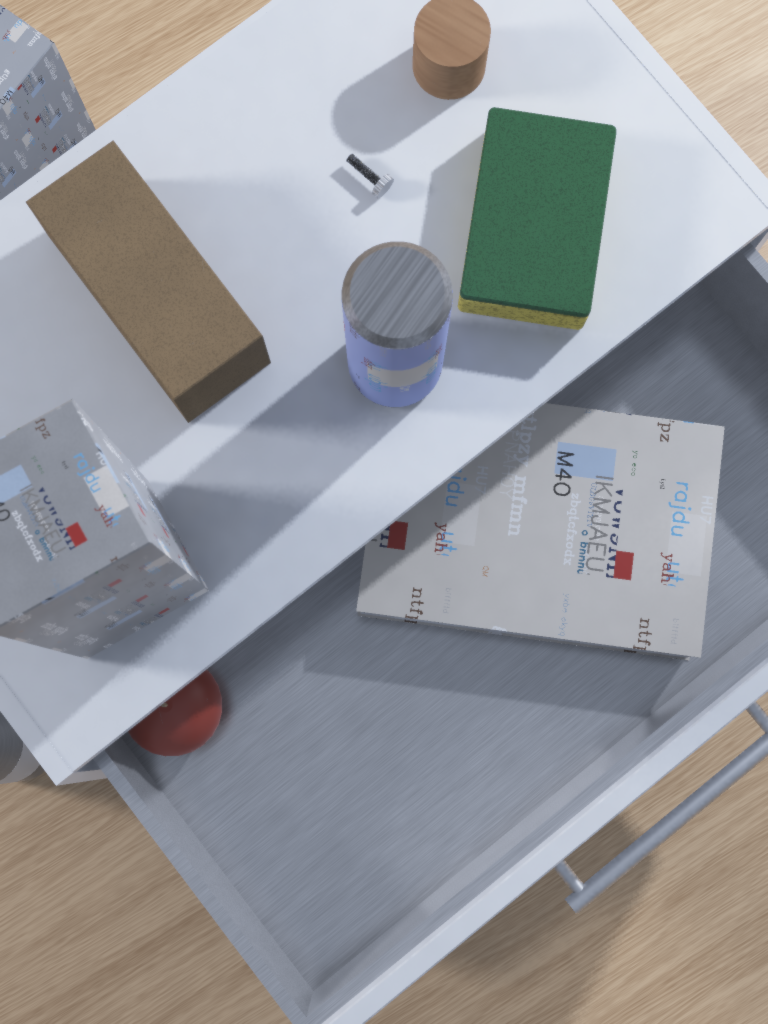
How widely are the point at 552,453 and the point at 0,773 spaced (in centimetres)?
44.4

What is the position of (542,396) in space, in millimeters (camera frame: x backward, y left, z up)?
(-830, -89, 65)

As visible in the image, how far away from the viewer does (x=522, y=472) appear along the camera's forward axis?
0.91m

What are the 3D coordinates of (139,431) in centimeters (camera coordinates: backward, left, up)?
(-82.7, 13.6, 4.5)

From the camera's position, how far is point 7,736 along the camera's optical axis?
1.02 m

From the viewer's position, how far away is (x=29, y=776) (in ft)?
3.72

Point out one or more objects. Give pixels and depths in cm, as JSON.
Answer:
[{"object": "box", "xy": [83, 539], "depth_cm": 61.2}, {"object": "bolt", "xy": [371, 176], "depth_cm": 84.0}]

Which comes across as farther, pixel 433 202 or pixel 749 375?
pixel 749 375

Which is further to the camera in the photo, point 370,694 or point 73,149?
point 370,694

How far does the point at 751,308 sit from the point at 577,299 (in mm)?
167

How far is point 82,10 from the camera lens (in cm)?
126.0

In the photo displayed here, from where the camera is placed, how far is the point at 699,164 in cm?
85.0

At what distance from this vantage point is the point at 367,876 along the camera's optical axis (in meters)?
0.91

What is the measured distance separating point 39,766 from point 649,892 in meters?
0.48

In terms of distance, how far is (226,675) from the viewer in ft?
3.03

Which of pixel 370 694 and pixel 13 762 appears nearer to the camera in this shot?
pixel 370 694

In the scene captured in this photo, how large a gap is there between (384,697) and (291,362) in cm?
22.4

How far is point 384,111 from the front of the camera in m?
0.85
